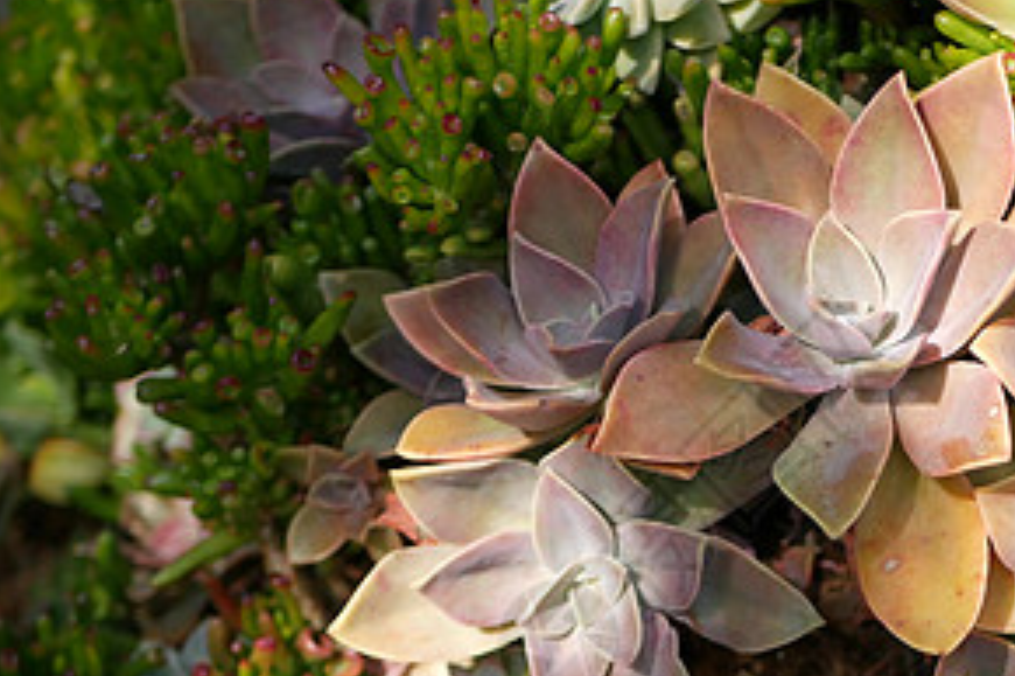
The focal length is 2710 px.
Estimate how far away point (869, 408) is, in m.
0.607
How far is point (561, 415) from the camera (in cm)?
62.2
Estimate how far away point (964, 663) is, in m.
0.619
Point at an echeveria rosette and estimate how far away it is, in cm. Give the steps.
Location: (869, 316)
Edge pixels: (869, 604), (897, 78)
Span in the image = √((897 − 869)² + (604 − 78)²) = 527 px
Actual span ≈ 11.8 cm
Depth = focal length × actual span / span in the image = 2710 × 11.8 / 527 = 60.7 cm
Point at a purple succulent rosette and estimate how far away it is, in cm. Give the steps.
Location: (565, 583)
Edge pixels: (383, 562), (813, 611)
Span in the image = √((813 − 383)² + (611 − 562)²) = 433 px
Actual span ≈ 9.9 cm
Depth = focal length × actual span / span in the image = 2710 × 9.9 / 433 = 62.0 cm
